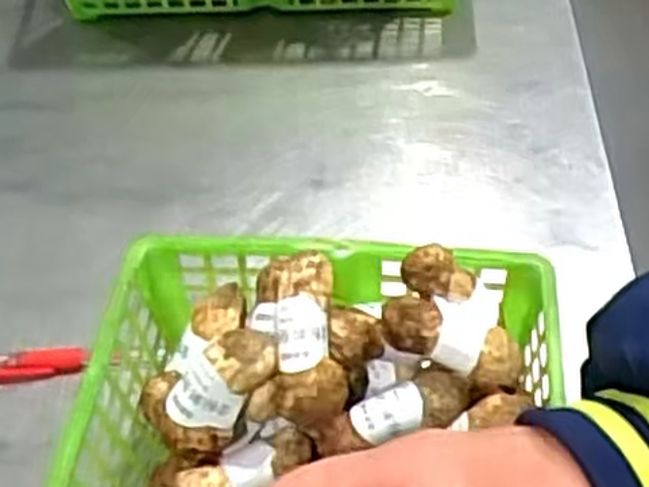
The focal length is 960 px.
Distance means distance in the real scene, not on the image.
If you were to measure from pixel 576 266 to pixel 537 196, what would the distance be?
0.176ft

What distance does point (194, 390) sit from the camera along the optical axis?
45.0 cm

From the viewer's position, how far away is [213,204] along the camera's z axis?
642mm

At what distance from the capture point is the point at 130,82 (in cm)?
70.4

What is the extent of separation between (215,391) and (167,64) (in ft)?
1.134

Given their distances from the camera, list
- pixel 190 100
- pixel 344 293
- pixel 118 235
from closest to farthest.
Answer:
pixel 344 293
pixel 118 235
pixel 190 100

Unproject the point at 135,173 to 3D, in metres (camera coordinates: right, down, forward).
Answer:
(-0.125, -0.047, 0.649)

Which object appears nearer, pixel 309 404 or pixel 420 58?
pixel 309 404

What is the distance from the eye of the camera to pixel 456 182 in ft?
2.108

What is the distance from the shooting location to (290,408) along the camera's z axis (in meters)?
0.439

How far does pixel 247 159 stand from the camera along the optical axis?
65.7 cm

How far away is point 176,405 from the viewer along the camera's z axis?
0.454 m

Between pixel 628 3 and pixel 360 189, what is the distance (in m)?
1.300

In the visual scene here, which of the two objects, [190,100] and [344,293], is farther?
[190,100]

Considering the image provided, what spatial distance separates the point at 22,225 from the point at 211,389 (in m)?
0.246

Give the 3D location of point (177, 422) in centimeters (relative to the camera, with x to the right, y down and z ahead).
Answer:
(-6.7, 8.1, 45.4)

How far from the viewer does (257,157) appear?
2.164 feet

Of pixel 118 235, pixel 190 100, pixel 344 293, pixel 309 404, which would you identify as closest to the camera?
pixel 309 404

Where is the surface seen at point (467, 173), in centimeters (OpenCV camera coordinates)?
(9.8, -4.8, 64.8)

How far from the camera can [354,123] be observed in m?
0.679

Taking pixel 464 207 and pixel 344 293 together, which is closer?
pixel 344 293

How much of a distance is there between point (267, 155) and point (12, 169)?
169mm

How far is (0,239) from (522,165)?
1.130 ft
